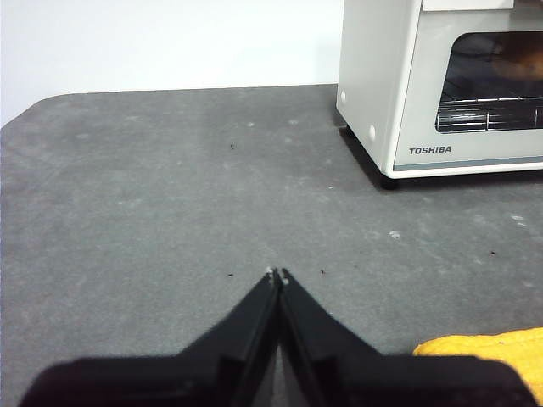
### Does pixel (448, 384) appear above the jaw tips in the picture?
no

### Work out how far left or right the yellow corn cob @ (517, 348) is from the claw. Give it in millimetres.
127 millimetres right

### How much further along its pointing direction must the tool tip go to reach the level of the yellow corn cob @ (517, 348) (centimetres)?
approx. 6.1 centimetres

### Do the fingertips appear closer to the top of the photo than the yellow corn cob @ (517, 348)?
yes

